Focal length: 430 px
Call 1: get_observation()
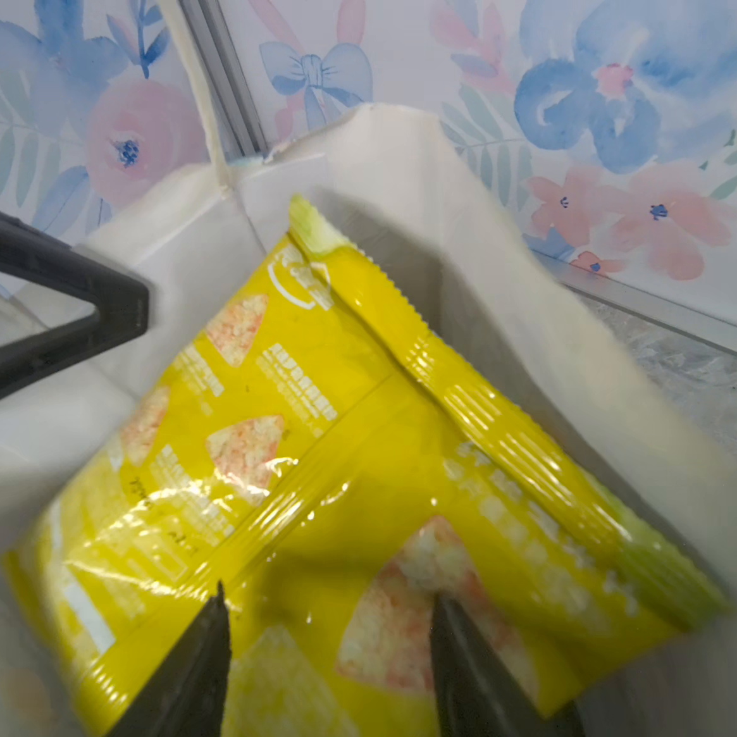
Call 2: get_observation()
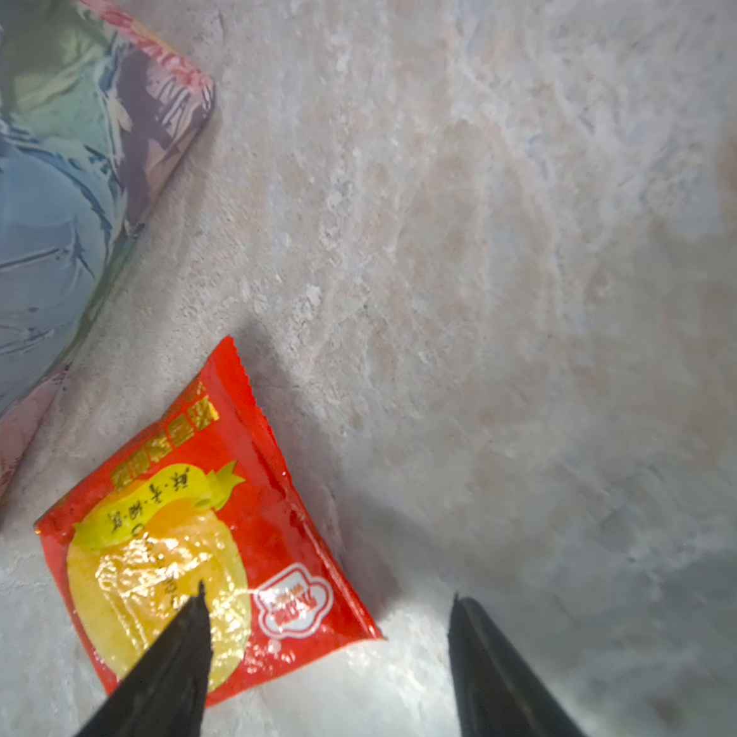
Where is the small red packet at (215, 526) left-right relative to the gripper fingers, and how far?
Left: 0.031 m

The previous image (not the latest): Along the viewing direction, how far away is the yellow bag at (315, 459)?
Around 0.106 m

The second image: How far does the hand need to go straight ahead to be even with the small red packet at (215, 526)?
Around 0.028 m

